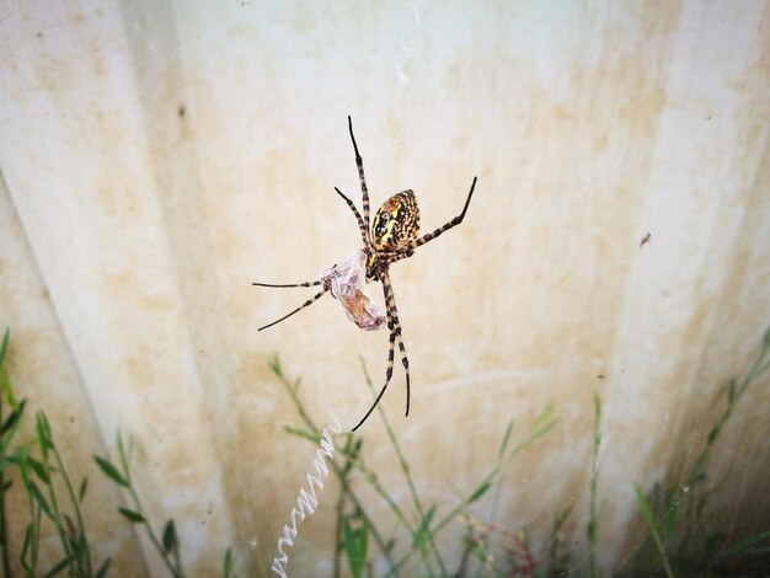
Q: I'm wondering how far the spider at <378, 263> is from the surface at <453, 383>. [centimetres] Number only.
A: 4.3
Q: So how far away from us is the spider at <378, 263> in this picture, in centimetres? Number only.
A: 13.9
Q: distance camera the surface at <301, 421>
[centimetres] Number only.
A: 16.3
